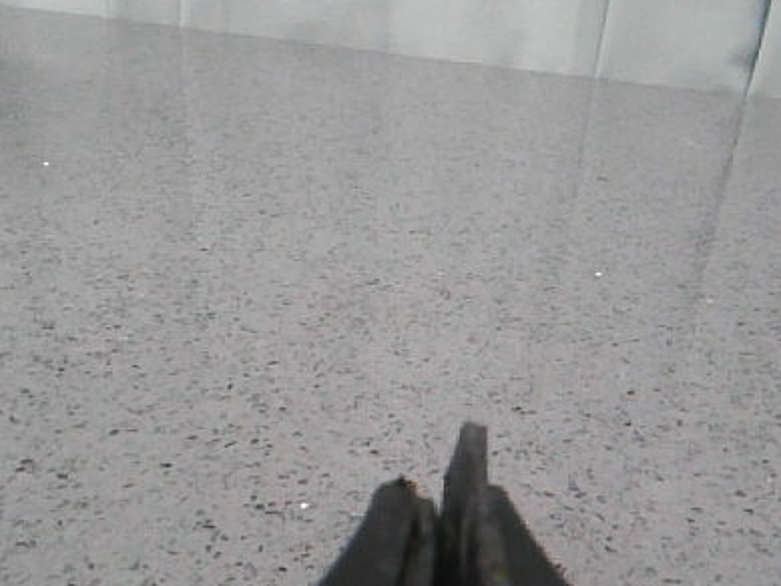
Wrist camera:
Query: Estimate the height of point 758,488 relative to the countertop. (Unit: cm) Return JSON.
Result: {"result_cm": 0.0}
